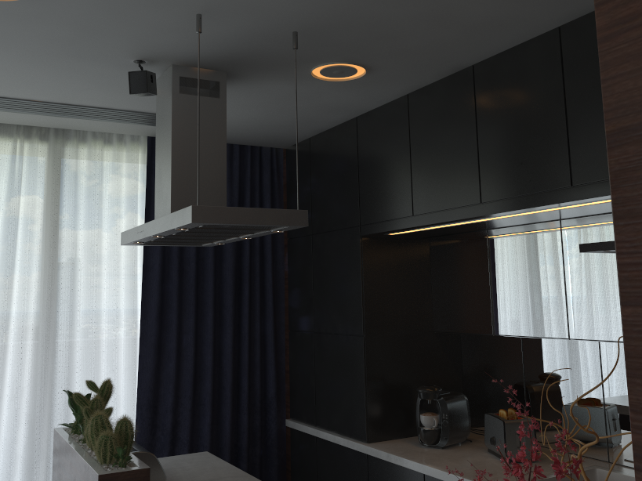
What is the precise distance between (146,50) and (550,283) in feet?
6.86

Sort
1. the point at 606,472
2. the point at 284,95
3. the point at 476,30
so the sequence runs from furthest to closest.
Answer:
the point at 284,95 > the point at 606,472 > the point at 476,30

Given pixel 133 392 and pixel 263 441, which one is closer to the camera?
pixel 133 392

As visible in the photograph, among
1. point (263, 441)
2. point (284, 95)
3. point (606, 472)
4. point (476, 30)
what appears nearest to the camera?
point (476, 30)

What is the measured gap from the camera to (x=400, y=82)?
3287 millimetres

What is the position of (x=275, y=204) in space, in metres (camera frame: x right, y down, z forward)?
(-0.31, -0.25, 4.73)

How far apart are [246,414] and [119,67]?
239 cm

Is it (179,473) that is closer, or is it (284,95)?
(179,473)

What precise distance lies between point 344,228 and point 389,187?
503mm

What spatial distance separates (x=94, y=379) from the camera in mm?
4086

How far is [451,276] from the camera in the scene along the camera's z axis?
389 centimetres

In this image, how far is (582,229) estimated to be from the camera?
309cm

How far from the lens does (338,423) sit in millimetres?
4031

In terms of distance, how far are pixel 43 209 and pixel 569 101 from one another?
3006 mm

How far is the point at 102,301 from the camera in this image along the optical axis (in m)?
4.21

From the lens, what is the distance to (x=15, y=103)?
3.48 metres

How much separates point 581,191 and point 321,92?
144 centimetres

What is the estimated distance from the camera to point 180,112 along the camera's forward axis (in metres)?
2.95

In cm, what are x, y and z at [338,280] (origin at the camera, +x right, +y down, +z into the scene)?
(10, 23, 405)

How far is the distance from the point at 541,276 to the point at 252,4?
1.88m

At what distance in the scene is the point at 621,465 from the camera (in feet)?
10.4

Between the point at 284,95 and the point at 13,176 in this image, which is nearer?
the point at 284,95

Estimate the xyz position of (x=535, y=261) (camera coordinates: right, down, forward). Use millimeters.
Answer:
(1036, 99, 3340)
